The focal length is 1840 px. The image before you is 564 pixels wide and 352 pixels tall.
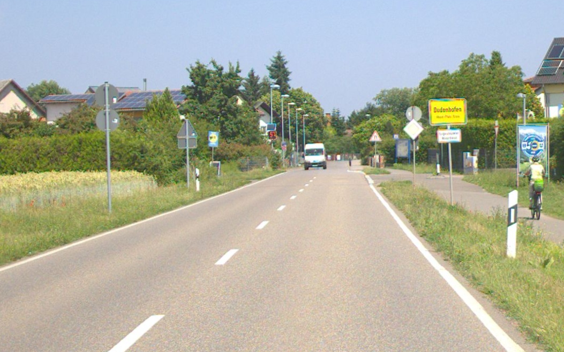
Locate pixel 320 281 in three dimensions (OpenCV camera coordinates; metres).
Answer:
(0.45, 1.21, 21.27)

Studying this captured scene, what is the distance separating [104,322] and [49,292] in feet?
14.1

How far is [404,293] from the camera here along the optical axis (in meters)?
19.4

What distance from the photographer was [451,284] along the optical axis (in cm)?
2083

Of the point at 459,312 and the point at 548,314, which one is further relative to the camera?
the point at 459,312

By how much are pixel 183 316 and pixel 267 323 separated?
1002 millimetres

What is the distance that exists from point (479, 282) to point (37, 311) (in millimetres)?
5418

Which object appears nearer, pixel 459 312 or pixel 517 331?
pixel 517 331

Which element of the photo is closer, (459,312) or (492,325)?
(492,325)

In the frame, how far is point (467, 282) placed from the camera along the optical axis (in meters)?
21.1

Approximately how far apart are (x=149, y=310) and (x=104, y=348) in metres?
3.39

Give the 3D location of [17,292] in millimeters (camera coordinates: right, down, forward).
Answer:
(-2965, 1296, 20728)

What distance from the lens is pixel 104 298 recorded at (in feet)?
63.7

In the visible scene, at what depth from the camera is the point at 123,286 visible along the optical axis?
69.3 feet

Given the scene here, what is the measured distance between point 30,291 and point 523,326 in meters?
7.06

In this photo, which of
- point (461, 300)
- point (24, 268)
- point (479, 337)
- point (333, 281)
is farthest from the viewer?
point (24, 268)

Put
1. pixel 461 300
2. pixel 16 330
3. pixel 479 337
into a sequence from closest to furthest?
pixel 479 337
pixel 16 330
pixel 461 300

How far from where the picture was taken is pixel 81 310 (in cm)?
1786

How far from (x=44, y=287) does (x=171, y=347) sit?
24.6ft

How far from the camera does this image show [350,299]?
1879 cm

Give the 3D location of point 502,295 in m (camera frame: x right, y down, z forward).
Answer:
(2.31, 1.24, 19.11)

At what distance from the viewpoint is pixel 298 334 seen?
15.2 meters

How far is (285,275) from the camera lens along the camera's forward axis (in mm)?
22439
